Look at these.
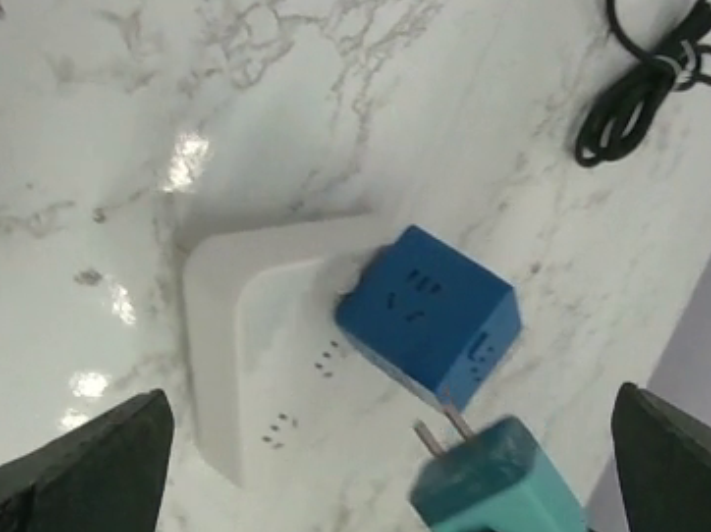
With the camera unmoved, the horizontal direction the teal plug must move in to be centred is left.
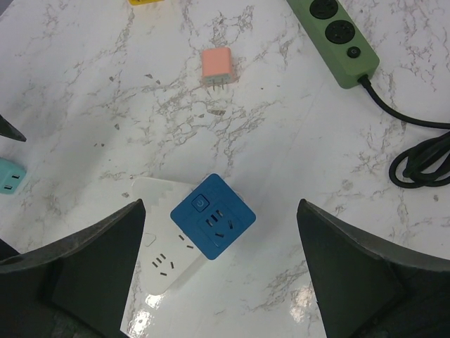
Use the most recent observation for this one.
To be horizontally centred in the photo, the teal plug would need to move right.
